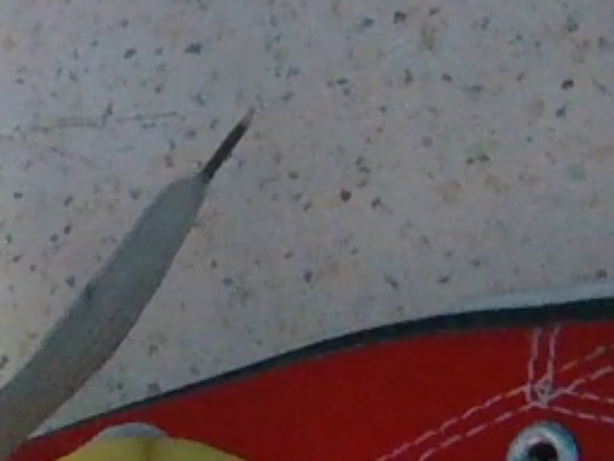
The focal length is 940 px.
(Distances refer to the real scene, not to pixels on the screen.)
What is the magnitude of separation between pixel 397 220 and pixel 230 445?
5.5 cm

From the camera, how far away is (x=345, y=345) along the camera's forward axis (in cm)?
15.4

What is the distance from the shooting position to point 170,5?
221 millimetres

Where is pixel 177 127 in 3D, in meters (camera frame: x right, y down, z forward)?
(-0.030, -0.024, 0.212)

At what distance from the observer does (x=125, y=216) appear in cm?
21.3

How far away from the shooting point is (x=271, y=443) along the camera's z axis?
0.154 metres

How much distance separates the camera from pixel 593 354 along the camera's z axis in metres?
0.130

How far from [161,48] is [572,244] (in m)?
0.104

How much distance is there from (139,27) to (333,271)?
0.081 m

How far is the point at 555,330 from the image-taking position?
5.31 inches

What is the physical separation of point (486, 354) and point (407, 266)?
0.044 metres

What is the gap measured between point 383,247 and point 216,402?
0.152 feet

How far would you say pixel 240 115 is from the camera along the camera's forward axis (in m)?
0.206

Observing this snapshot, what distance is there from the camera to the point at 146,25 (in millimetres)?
223

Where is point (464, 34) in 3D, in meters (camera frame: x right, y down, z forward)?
(0.030, -0.038, 0.187)

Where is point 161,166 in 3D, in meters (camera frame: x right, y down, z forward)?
(-0.033, -0.015, 0.212)

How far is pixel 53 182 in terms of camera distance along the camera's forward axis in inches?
8.86

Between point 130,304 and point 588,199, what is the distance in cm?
9.3
